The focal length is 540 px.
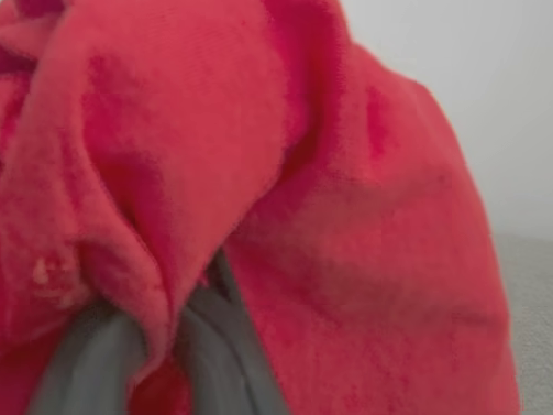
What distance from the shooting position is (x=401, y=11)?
622mm

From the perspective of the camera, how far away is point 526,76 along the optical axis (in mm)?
693

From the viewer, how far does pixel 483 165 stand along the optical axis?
0.742 meters

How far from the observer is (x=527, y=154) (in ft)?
2.459

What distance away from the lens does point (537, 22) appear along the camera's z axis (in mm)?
661

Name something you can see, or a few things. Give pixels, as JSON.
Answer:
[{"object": "folds", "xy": [147, 181]}]

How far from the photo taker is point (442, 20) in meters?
0.637

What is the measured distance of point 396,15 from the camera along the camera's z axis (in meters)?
0.624
